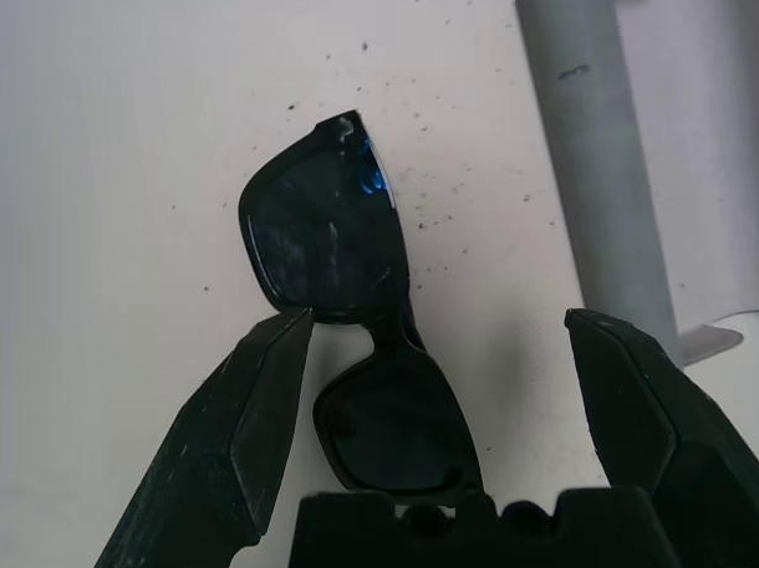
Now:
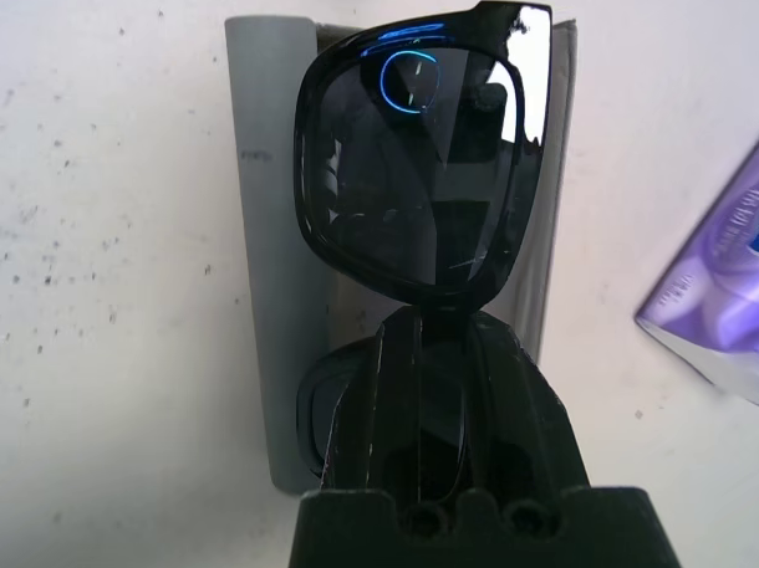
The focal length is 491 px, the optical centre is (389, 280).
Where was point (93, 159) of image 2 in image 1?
[441, 121]
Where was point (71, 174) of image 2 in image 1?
[428, 136]
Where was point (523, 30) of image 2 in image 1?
out of view
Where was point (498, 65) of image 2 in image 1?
out of view
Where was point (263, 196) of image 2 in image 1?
[584, 105]
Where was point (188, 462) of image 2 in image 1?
[535, 384]
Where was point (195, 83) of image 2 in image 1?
[499, 47]
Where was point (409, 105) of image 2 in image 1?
out of view
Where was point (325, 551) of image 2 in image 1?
on the gripper
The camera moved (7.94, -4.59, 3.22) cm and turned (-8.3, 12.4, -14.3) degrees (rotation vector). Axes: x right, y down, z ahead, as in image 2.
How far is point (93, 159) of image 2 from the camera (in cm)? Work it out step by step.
In image 1: (441, 121)
Lens distortion: small
Corrected for the turn = (441, 121) rotated by (8.3, -12.4, 14.3) degrees = (384, 46)
Disparity in x = 384 − 93 = 291 px
Pixels from centre = 384 − 389 = -5 px
Depth = (focal length × move right − pixels from centre × move ahead) / disparity = (491 × 7.94 − (-5) × 3.22) / 291 = (3898.54 − (-16.1)) / 291 = 3914.64 / 291 = 13.5 cm
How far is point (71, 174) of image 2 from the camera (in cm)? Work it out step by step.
In image 1: (428, 136)
Lens distortion: small
Corrected for the turn = (428, 136) rotated by (8.3, -12.4, 14.3) degrees = (367, 57)
Disparity in x = 367 − 71 = 296 px
Pixels from centre = 367 − 389 = -22 px
Depth = (focal length × move right − pixels from centre × move ahead) / disparity = (491 × 7.94 − (-22) × 3.22) / 296 = (3898.54 − (-70.84)) / 296 = 3969.38 / 296 = 13.4 cm
